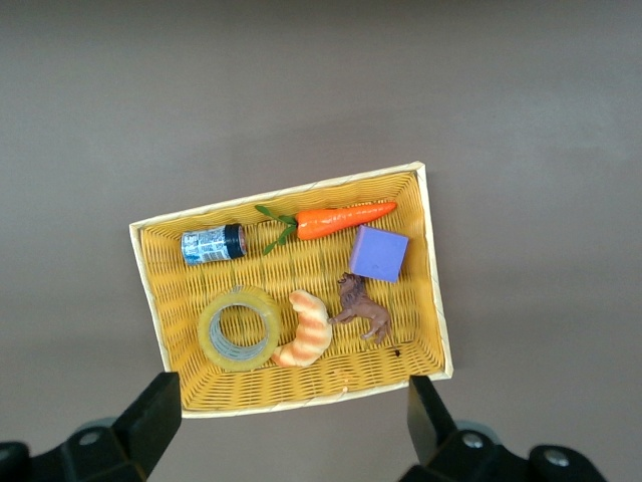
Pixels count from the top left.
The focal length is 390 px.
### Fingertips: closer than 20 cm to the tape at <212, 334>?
No

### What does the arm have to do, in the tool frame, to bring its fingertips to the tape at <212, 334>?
Left 14.0 cm, down 11.1 cm, forward 36.6 cm

